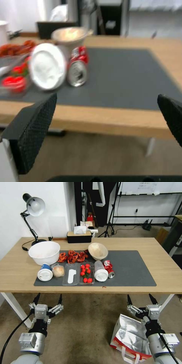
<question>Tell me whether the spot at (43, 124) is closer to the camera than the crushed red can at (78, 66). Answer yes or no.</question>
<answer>yes</answer>
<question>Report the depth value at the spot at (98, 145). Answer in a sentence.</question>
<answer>It's 112.5 centimeters away.</answer>
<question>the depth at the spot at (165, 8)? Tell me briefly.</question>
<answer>Looks like 222.4 centimeters.</answer>
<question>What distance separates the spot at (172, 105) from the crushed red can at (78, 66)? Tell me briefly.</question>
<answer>About 25.0 centimeters, straight-line.</answer>
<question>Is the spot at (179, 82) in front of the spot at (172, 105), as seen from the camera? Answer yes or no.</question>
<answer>no</answer>
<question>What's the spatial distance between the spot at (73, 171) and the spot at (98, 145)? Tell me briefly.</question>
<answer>About 27.9 centimeters apart.</answer>
